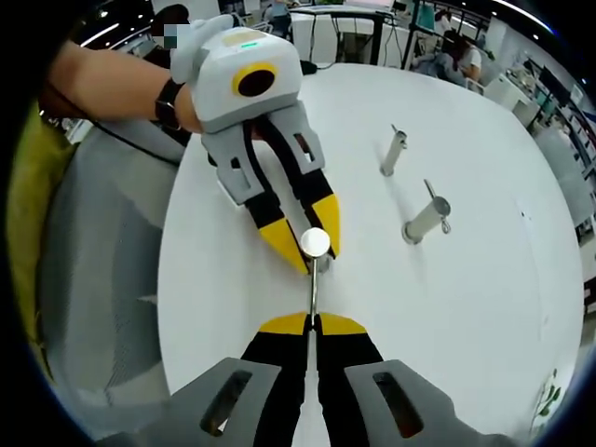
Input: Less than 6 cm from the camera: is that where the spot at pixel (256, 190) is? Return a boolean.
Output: False
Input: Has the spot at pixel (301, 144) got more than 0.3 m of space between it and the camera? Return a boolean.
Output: False
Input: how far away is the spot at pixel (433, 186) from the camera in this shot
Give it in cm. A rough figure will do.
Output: 22 cm
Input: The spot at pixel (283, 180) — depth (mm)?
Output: 228 mm
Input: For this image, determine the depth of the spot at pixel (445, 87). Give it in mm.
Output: 367 mm
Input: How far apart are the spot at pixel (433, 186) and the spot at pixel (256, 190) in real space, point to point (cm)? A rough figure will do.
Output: 22 cm
